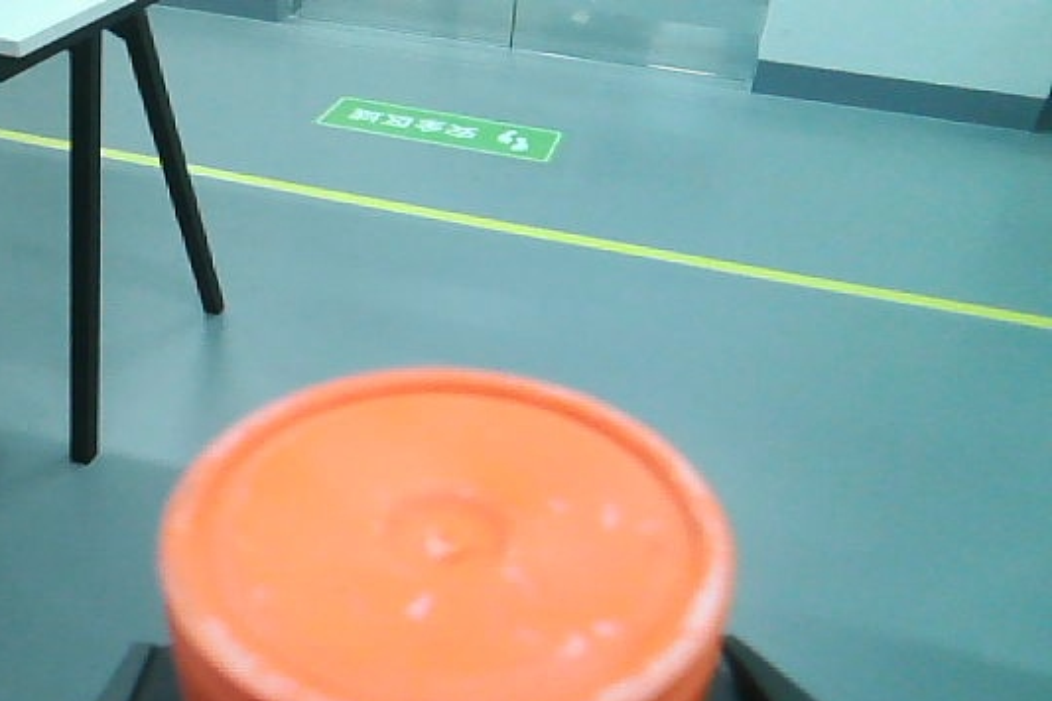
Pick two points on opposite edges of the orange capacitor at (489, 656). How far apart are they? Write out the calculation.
Actual size ≈ 4.5 cm
Opposite edges: (174, 656), (720, 656)
Apparent size = 720 − 174 = 546 px
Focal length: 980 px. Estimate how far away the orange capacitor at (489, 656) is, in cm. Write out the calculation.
Distance = focal length × actual size / apparent size = 980 × 4.5 / 546 = 8.1 cm
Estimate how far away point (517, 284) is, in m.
2.225
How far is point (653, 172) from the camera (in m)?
2.777
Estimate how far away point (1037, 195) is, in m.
2.734
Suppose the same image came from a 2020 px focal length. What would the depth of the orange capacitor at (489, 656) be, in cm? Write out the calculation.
Distance = focal length × actual size / apparent size = 2020 × 4.5 / 546 = 16.6 cm
